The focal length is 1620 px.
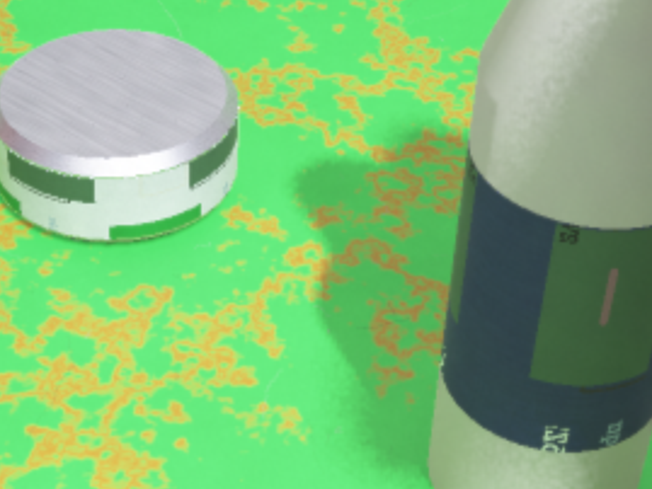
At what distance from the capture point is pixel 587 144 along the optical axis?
0.359 metres

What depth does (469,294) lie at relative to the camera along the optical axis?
40.9 cm

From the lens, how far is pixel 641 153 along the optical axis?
360 millimetres

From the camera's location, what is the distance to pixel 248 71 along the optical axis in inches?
24.41

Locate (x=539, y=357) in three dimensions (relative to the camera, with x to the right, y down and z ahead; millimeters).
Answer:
(53, 28, 402)

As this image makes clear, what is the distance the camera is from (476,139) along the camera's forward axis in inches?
15.21

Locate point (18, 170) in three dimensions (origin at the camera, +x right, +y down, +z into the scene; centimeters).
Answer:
(-10.1, -2.4, 52.7)

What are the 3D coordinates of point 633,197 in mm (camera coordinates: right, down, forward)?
(69, -11, 368)

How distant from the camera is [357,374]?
0.497 meters

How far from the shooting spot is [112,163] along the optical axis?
0.516 metres

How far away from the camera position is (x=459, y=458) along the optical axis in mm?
441

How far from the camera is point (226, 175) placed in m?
0.549
